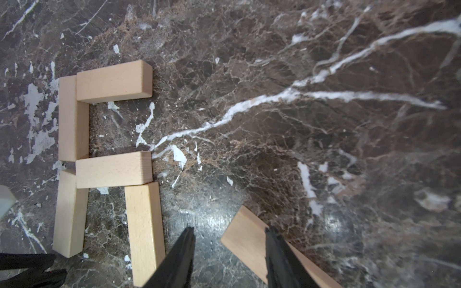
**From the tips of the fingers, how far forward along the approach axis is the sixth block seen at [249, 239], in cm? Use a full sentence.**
The along-axis distance from the fingertips to the sixth block seen at [249, 239] works out to 1.7 cm.

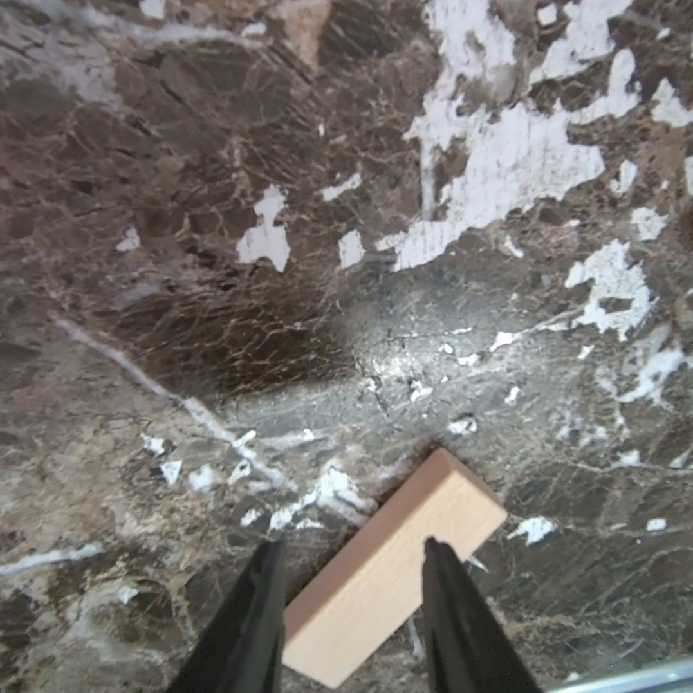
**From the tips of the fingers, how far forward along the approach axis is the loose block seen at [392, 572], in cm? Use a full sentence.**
The along-axis distance from the fingertips to the loose block seen at [392, 572] works out to 3.2 cm.

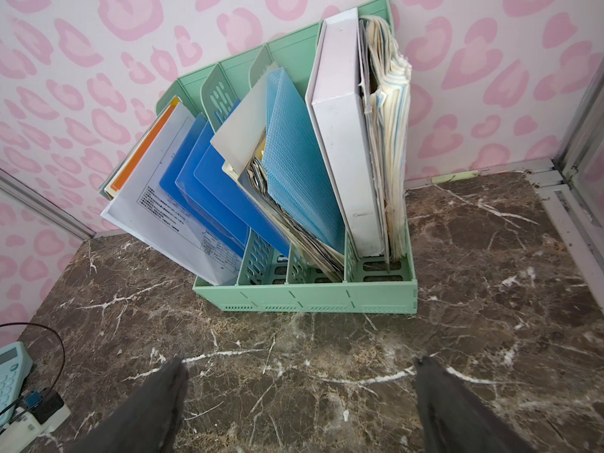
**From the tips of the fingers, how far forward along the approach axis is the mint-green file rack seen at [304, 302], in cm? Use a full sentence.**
The along-axis distance from the fingertips to the mint-green file rack seen at [304, 302] works out to 22.9 cm.

